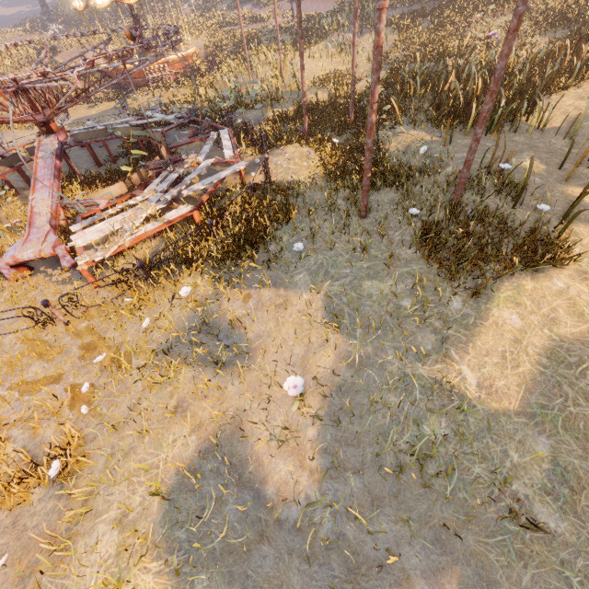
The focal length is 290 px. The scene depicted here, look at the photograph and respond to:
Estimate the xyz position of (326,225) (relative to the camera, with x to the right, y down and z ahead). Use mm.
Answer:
(790, -1728, 7324)

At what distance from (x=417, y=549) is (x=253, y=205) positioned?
8.06 meters

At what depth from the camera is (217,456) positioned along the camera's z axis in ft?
13.4

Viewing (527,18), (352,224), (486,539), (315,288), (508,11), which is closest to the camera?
(486,539)

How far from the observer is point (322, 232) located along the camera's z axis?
713 cm

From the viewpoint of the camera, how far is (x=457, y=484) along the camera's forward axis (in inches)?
147

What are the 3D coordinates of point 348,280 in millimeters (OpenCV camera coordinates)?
(1106, -293, 6051)

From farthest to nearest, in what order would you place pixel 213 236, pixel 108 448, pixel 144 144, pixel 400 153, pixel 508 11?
pixel 508 11, pixel 144 144, pixel 400 153, pixel 213 236, pixel 108 448

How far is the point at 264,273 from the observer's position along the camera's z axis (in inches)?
240

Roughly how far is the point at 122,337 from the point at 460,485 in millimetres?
6468

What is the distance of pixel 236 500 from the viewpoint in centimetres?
407

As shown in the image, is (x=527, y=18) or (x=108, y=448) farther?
(x=527, y=18)

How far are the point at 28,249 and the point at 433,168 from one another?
1154 centimetres

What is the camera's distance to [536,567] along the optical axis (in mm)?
3148

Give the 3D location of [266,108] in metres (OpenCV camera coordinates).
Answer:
(-1.61, -10.68, 16.88)

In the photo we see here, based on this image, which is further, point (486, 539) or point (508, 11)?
point (508, 11)

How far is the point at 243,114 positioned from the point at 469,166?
543 inches

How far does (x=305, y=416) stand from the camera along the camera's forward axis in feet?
14.6

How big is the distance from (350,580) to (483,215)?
7076 millimetres

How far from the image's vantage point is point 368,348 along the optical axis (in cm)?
512

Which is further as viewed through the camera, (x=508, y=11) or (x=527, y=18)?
(x=508, y=11)

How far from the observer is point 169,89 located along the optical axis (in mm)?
21844

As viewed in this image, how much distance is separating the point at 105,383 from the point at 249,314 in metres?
3.05
